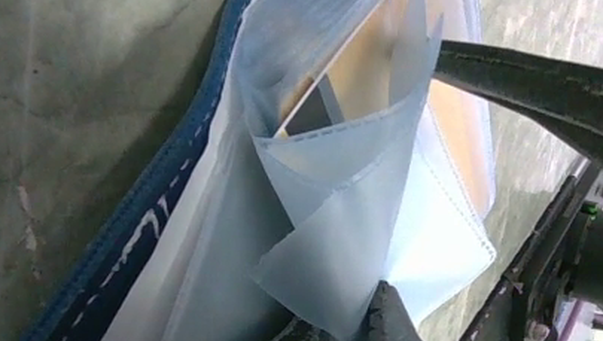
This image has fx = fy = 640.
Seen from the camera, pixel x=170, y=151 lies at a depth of 10.8 cm.
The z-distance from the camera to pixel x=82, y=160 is 9.8 cm.
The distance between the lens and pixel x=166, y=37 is 10.6 cm.
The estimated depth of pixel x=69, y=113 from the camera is 9.5 cm.
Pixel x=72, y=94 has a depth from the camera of 9.5 cm.
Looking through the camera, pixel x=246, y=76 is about 11.4 cm away.
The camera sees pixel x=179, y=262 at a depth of 10.9 cm.
